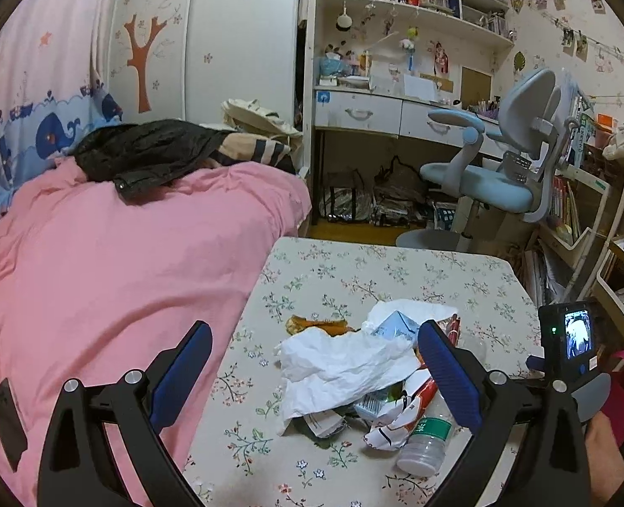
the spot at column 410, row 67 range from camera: 1251 mm
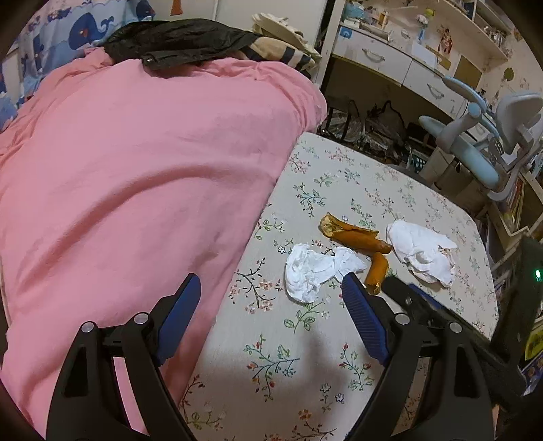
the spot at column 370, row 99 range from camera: 1279 mm
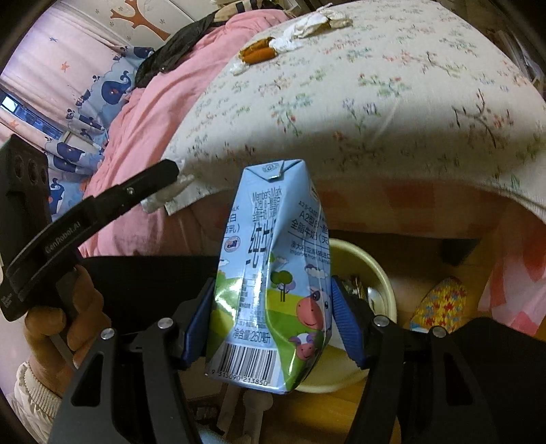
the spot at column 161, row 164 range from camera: 124 mm
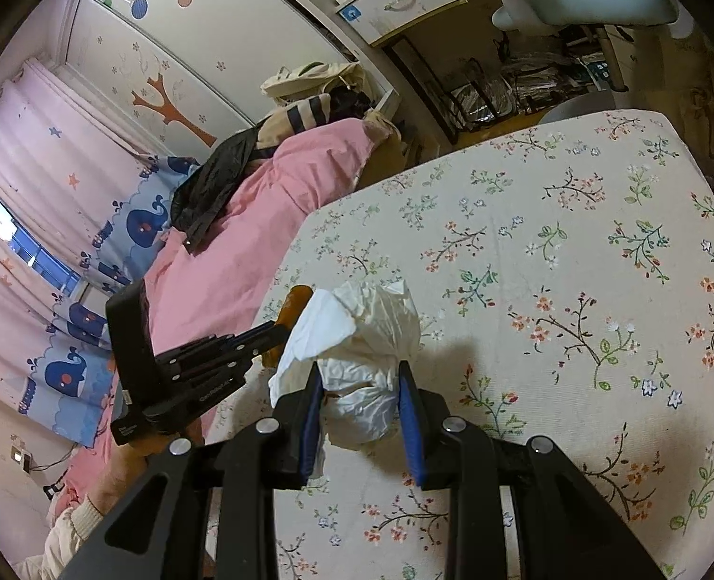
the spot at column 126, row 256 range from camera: 1102 mm
